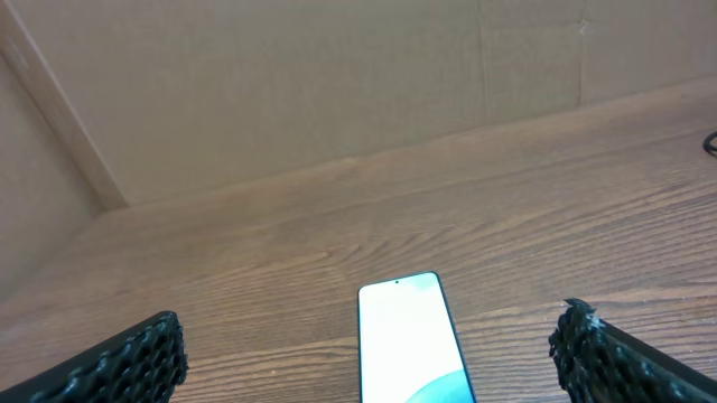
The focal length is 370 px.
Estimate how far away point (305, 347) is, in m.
0.30
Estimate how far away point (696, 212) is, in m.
0.32
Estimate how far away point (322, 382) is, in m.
0.27
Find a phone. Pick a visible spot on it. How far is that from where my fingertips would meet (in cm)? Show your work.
Where the fingertips would meet: pixel (355, 331), depth: about 9.5 cm
Phone: pixel (415, 373), depth: about 25.1 cm
Forward = object depth - fingertip depth = 25.1 - 9.5 = 15.6 cm
Right of the fingertips: about 3.9 cm
Down from the fingertips: about 8.5 cm
Straight-line distance = sqrt(forward^2 + right^2 + down^2) = sqrt(15.6^2 + 3.9^2 + 8.5^2) = 18.2 cm
